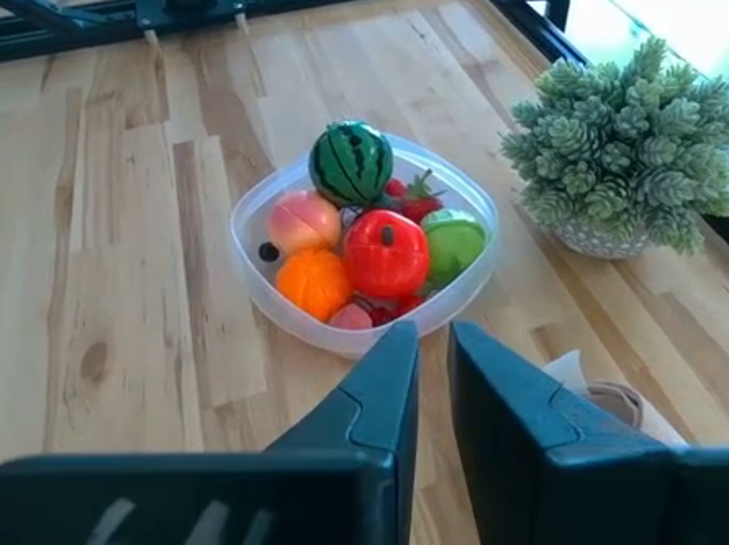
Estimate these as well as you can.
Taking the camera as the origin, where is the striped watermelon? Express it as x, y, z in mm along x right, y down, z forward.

[-24, -67, 397]

